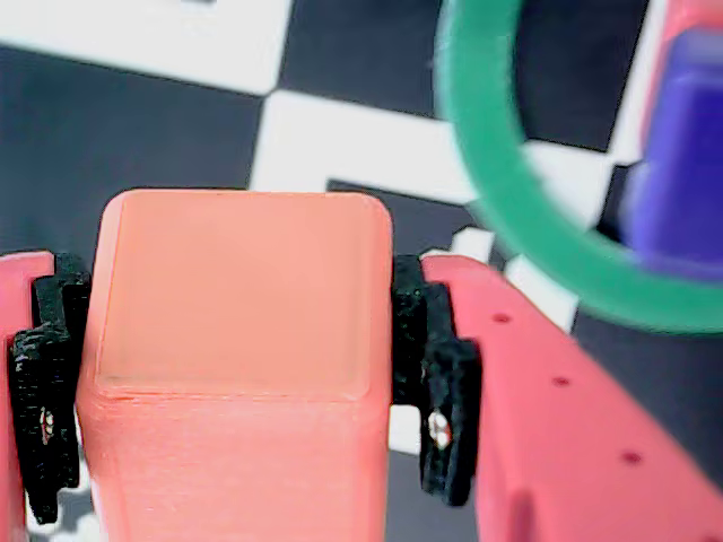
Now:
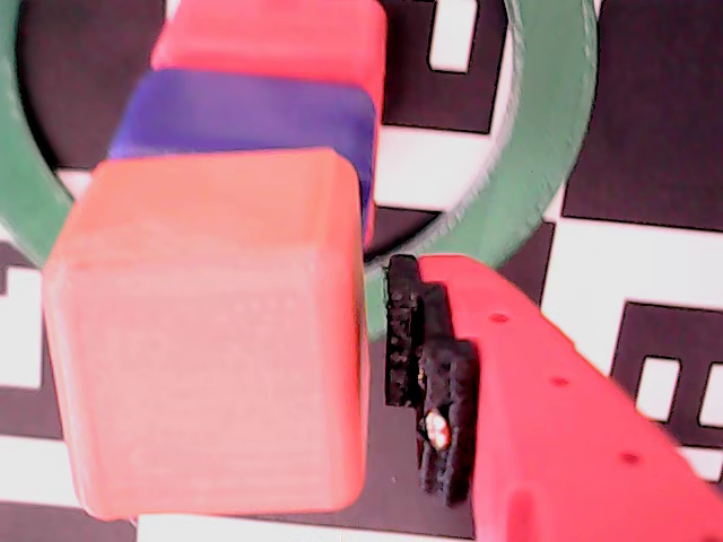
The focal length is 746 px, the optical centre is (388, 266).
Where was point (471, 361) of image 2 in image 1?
on the gripper
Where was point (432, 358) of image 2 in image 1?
on the gripper
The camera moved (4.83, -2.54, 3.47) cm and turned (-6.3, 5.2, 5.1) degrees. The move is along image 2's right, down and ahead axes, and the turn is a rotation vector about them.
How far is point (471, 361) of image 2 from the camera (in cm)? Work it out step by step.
Same point in image 1: it moves with the camera, so can't triangulate
Depth by eye: about 9.7 cm
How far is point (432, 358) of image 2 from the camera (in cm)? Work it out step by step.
Same point in image 1: it moves with the camera, so can't triangulate
Depth by eye: about 9.8 cm
